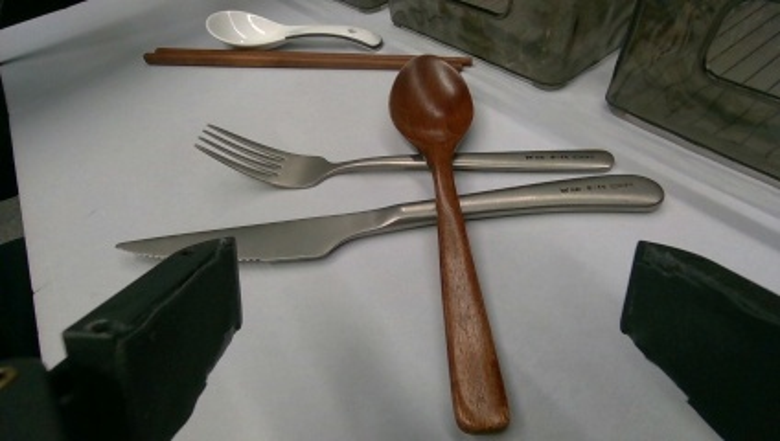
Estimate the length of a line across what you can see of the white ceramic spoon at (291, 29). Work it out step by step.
Real size ≈ 12.1 cm
Edges: (206, 29), (367, 29)
Size in pixels = 367 - 206 = 161 px
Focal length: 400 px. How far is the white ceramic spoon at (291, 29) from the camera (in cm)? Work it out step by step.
Depth = focal length · real size / size in pixels = 400 · 12.1 / 161 = 30.1 cm
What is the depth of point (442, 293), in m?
0.142
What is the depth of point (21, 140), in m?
0.268
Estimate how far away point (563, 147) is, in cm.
18.6
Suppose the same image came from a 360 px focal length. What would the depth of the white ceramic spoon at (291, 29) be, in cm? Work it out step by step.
Depth = focal length · real size / size in pixels = 360 · 12.1 / 161 = 27.1 cm
